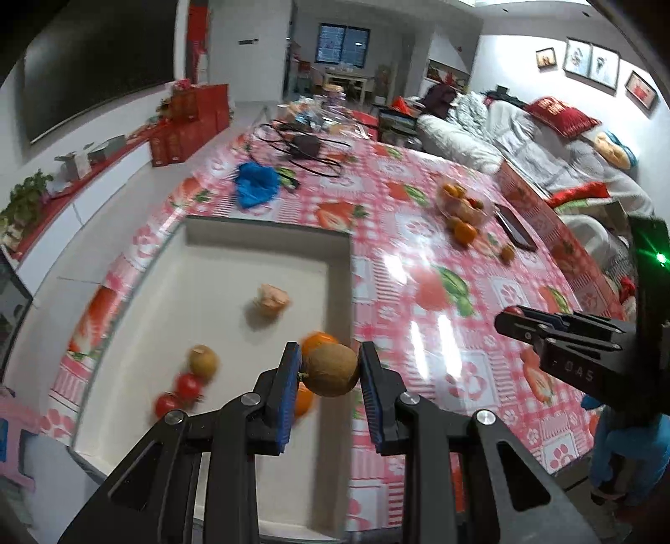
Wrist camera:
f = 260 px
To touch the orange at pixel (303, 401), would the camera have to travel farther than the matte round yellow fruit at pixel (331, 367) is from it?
Yes.
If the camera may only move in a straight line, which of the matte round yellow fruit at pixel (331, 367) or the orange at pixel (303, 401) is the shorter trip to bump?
The matte round yellow fruit.
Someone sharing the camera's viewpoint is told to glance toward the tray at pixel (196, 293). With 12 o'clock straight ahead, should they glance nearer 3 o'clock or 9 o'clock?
9 o'clock.
